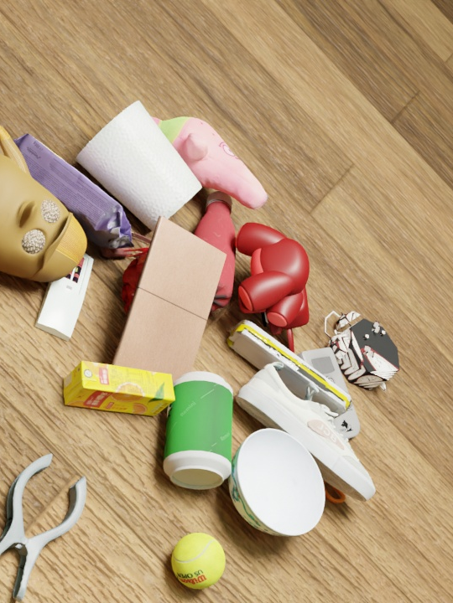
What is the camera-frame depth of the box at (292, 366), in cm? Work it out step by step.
Edge pixels: (233, 329), (345, 412)
Real size parallel to the image plane ≈ 21.1 cm
Size in the image = √((345 - 233)² + (412 - 329)²) = 139 px
Focal length ≈ 770 px
Distance from the camera = focal length · real size / size in the image = 770 · 21.1 / 139 = 116.9 cm
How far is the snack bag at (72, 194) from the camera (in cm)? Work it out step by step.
Edge pixels: (26, 134), (126, 246)
Real size parallel to the image plane ≈ 21.0 cm
Size in the image = √((126 - 26)² + (246 - 134)²) = 150 px
Distance from the camera = focal length · real size / size in the image = 770 · 21.0 / 150 = 107.8 cm
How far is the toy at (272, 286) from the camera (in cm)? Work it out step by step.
Edge pixels: (245, 223), (291, 350)
Real size parallel to the image plane ≈ 21.1 cm
Size in the image = √((291 - 245)² + (350 - 223)²) = 135 px
Distance from the camera = focal length · real size / size in the image = 770 · 21.1 / 135 = 120.3 cm
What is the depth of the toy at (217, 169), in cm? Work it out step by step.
Edge pixels: (174, 118), (253, 208)
Real size parallel to the image plane ≈ 19.6 cm
Size in the image = √((253 - 174)² + (208 - 118)²) = 120 px
Distance from the camera = focal length · real size / size in the image = 770 · 19.6 / 120 = 125.8 cm
